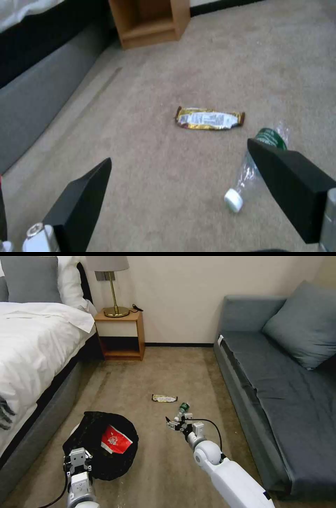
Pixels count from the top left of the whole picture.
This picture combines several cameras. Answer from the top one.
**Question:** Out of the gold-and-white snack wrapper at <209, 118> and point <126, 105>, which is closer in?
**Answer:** gold-and-white snack wrapper at <209, 118>

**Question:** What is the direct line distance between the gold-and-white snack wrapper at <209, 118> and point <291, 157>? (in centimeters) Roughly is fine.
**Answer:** 40

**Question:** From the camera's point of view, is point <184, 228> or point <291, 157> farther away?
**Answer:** point <184, 228>

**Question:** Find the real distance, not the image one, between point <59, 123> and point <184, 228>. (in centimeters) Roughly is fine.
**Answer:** 65

